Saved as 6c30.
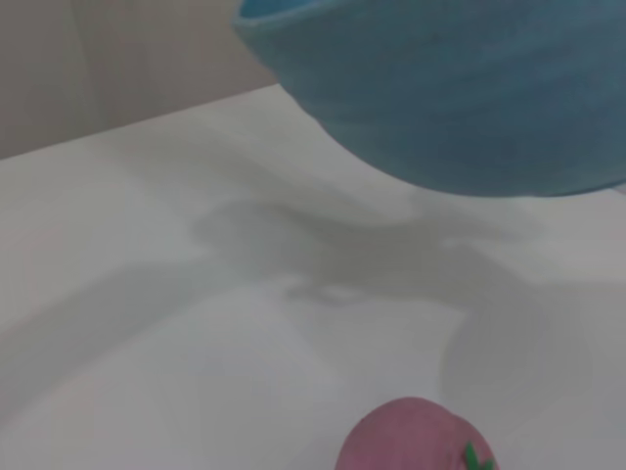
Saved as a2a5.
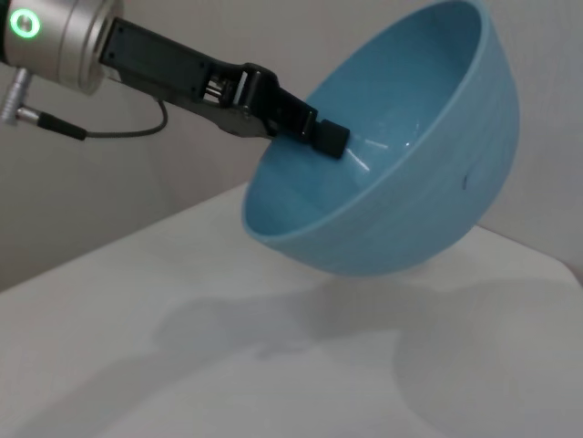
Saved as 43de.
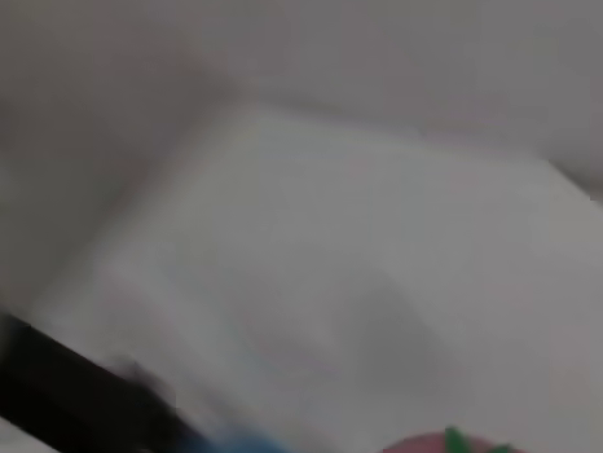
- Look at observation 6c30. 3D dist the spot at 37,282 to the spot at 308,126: 281 millimeters
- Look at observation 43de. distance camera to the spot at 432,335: 533 millimeters
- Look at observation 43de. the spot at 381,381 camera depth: 527 millimeters
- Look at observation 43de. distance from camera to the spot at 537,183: 577 millimeters
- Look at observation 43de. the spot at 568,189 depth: 562 millimeters
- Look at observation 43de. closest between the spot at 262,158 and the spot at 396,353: the spot at 396,353
